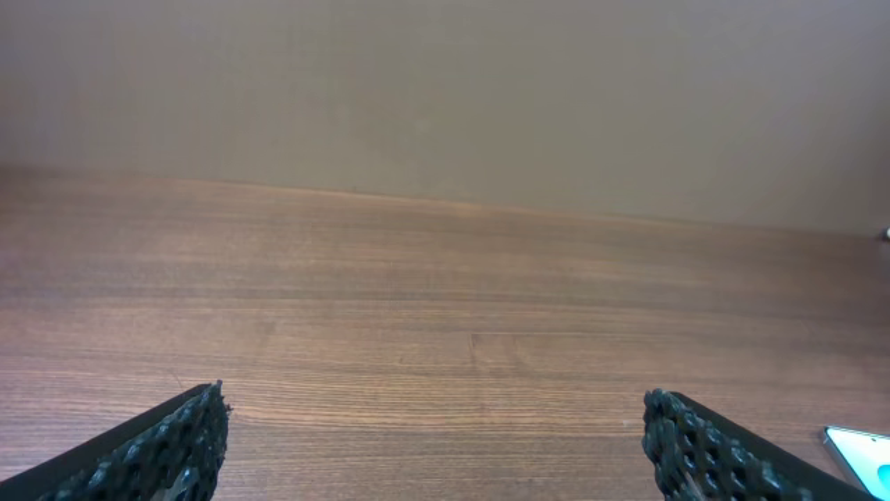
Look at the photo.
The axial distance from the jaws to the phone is 6.2 inches.
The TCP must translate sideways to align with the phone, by 11.6 inches to the right.
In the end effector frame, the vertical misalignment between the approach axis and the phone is 7.6 inches down.
